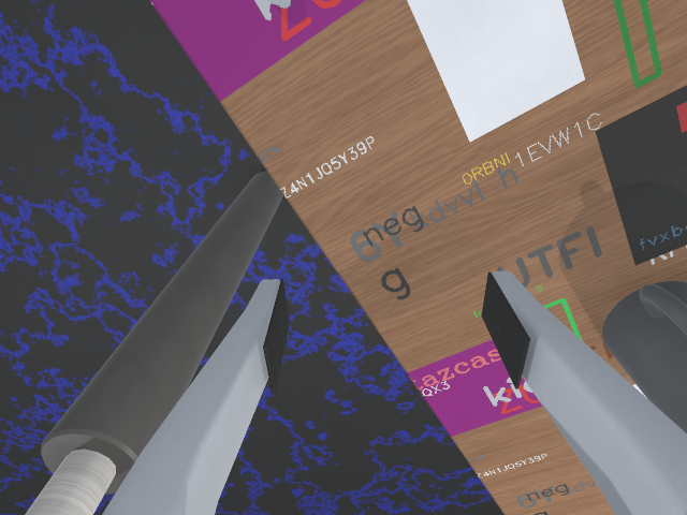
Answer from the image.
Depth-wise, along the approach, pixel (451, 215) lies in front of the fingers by 11.6 cm.
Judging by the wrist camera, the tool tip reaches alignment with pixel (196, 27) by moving up.
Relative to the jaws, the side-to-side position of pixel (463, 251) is 6.3 cm right.
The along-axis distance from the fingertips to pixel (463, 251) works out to 11.5 cm.
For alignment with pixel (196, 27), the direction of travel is left.
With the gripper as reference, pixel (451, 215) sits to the right.
